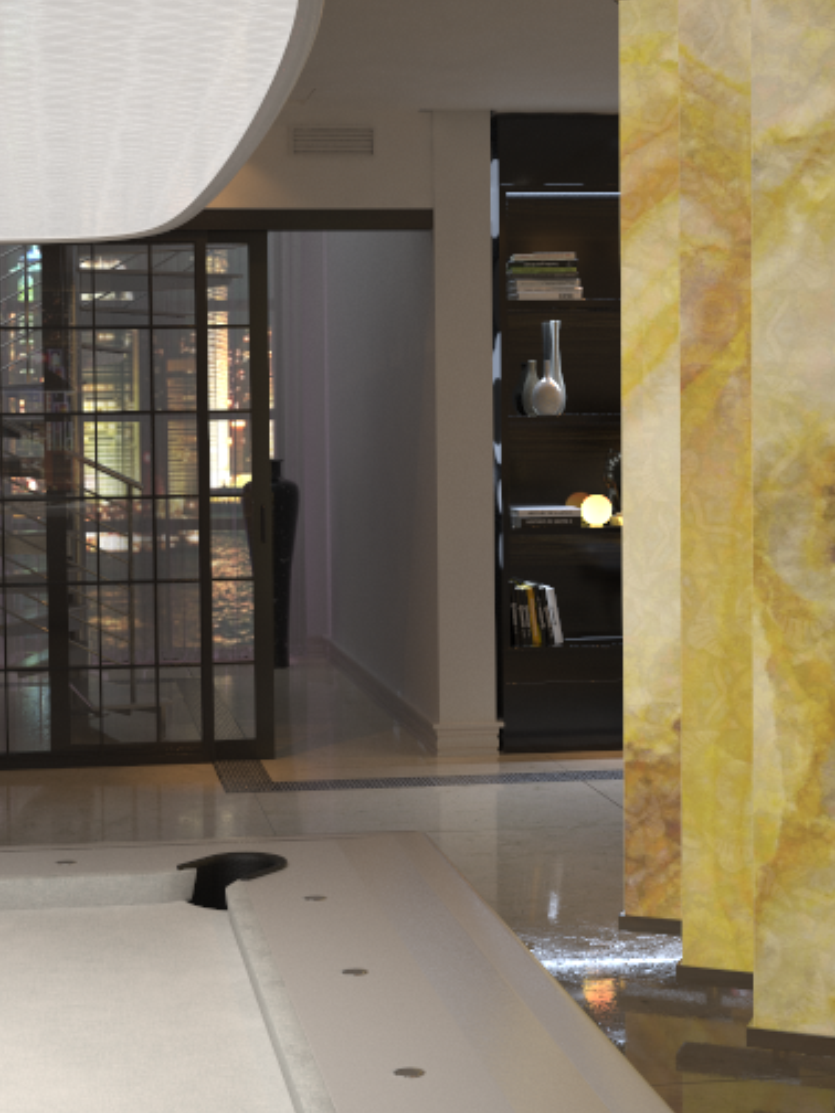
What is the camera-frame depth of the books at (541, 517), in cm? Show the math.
Edges: (508, 516), (582, 516)
True size across the line of sight ≈ 30.9 cm
Size in pixels = 582 - 508 = 74 px
Focal length ≈ 1960 px
Distance from the camera = focal length · true size / size in pixels = 1960 · 30.9 / 74 = 818.4 cm
